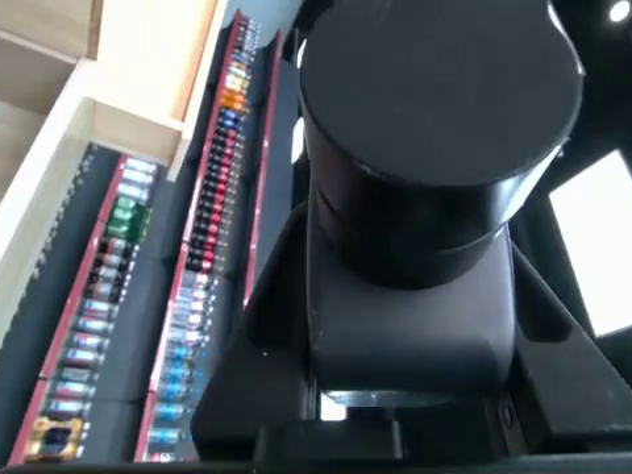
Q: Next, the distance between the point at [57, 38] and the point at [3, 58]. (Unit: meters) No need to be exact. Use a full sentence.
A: The actual distance between the point at [57, 38] and the point at [3, 58] is close to 0.10 m.
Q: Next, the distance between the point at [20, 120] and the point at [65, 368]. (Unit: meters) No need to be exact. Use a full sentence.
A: The actual distance between the point at [20, 120] and the point at [65, 368] is close to 0.46 m.
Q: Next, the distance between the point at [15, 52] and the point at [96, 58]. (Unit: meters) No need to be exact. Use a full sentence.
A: The actual distance between the point at [15, 52] and the point at [96, 58] is close to 0.12 m.
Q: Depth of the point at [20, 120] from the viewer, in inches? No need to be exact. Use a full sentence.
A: The camera sees the point at [20, 120] at a depth of 31 in.
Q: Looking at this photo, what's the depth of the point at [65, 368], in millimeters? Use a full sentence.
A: In this image, the depth of the point at [65, 368] is roughly 647 mm.
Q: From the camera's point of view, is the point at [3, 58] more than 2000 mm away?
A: Nope.
